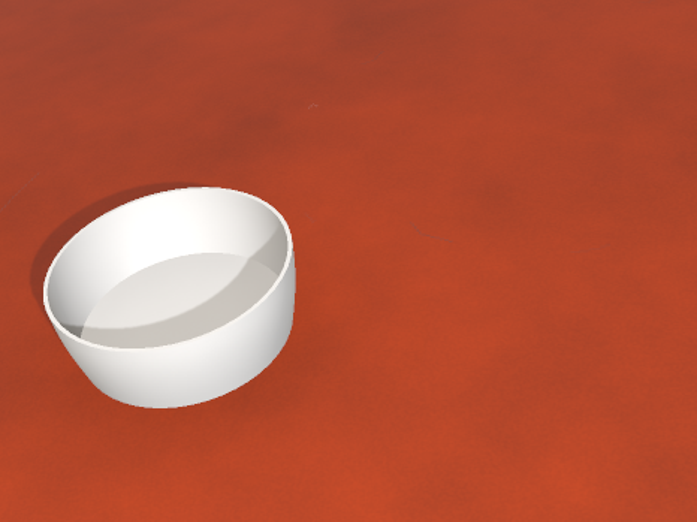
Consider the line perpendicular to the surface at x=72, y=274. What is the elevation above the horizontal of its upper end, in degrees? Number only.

8

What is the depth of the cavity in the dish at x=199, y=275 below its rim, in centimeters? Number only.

2

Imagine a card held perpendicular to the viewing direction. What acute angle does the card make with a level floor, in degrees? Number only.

51

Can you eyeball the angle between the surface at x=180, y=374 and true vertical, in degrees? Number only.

9

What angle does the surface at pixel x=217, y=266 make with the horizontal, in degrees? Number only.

0

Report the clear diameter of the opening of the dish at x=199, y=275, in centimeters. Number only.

6

